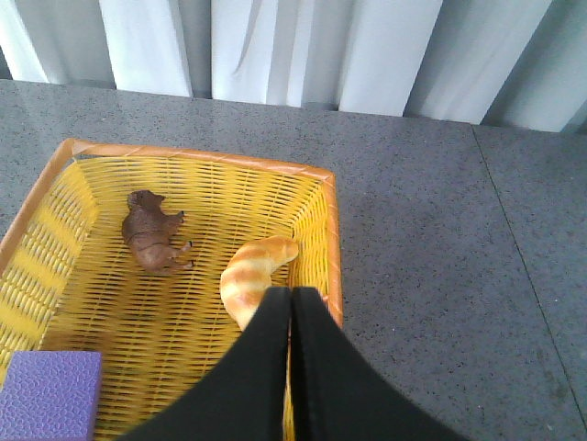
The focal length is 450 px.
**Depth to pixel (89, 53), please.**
24.0 inches

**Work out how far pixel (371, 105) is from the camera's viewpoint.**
25.7 inches

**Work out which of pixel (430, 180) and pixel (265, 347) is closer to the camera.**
pixel (265, 347)

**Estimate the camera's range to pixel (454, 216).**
22.2 inches

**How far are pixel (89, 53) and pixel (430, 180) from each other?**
19.1 inches

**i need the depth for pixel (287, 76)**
24.3 inches

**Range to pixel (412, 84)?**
24.4 inches

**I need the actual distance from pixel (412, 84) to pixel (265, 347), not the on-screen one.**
23.5 inches

